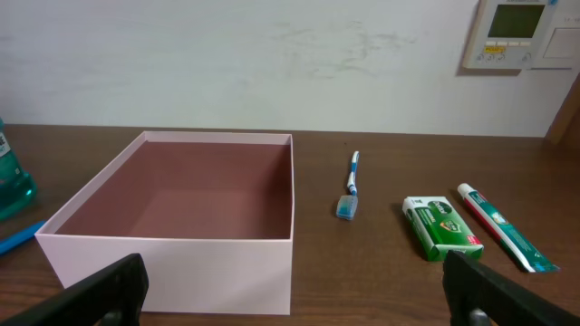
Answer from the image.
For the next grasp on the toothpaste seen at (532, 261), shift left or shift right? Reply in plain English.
Right, as far as I can tell.
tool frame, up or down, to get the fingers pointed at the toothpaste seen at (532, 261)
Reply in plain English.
Shift down.
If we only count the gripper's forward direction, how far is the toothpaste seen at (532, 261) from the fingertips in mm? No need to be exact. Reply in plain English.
Close to 167 millimetres.
